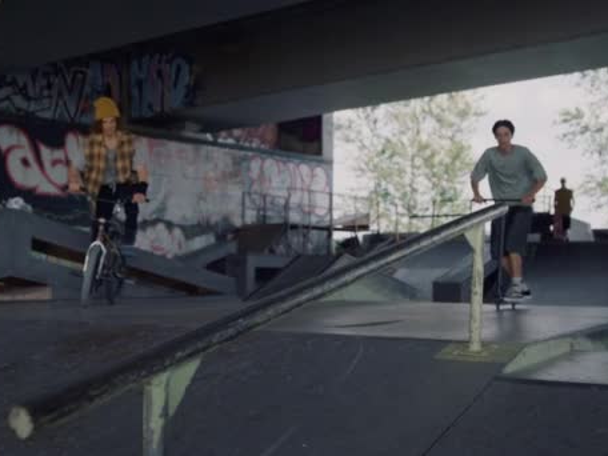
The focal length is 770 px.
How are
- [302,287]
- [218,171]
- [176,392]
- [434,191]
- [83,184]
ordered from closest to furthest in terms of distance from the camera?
[176,392] → [302,287] → [83,184] → [218,171] → [434,191]

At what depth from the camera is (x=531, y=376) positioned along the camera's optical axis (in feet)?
12.0

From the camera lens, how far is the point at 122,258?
887cm

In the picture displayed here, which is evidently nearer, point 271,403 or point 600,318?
point 271,403

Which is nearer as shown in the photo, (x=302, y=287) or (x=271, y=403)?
(x=302, y=287)

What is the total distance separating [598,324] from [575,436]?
10.1 feet

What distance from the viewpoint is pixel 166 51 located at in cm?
2327

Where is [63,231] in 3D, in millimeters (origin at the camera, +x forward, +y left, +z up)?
(10873, 3377, -47)

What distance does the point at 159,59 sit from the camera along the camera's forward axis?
910 inches

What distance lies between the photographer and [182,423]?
3474mm

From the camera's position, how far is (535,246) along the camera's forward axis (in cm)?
1664

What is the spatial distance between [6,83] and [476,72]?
12249 mm

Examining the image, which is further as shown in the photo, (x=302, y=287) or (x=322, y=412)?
(x=322, y=412)

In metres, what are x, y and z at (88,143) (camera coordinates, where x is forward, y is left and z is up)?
(8.20, 2.28, 0.90)

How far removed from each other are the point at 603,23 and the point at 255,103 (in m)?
9.68

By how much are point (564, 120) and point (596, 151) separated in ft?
6.51

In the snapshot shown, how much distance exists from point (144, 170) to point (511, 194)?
12.6ft

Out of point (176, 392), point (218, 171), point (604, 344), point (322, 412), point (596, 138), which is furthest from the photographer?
point (596, 138)

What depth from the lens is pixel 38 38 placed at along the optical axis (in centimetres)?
1514

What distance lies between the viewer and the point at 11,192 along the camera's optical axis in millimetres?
20253

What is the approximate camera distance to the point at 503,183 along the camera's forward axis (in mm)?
7867

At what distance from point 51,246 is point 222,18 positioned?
5.62 m

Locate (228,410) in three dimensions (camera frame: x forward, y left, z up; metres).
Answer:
(3.58, 0.35, -0.85)
